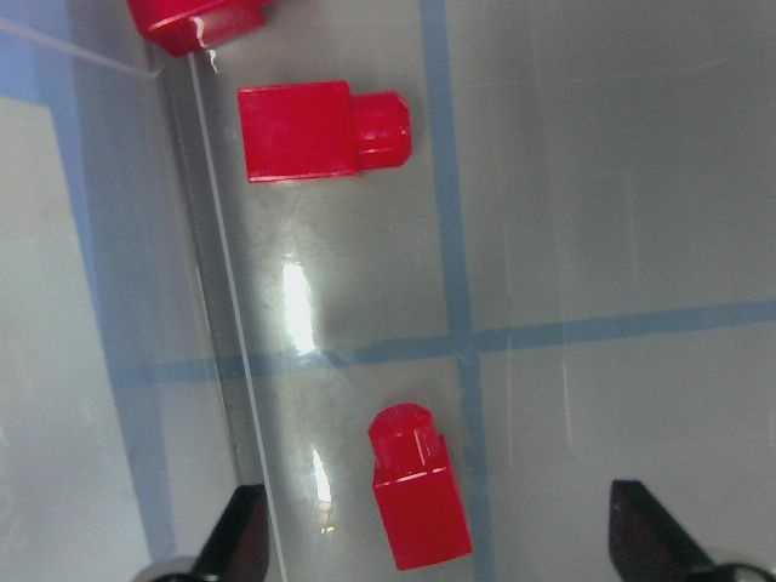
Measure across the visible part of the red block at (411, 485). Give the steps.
Actual span ≈ 3.1 cm
Endpoints: (374, 495), (454, 474)
Span in pixels = √((454 − 374)² + (495 − 474)²) = 83 px
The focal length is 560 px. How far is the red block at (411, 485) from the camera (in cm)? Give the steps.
Distance = focal length × actual span / span in pixels = 560 × 3.1 / 83 = 20.9 cm
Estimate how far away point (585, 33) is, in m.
0.217
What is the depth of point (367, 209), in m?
0.228
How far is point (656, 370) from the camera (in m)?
0.241
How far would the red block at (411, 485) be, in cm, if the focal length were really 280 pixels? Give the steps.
Distance = focal length × actual span / span in pixels = 280 × 3.1 / 83 = 10.5 cm
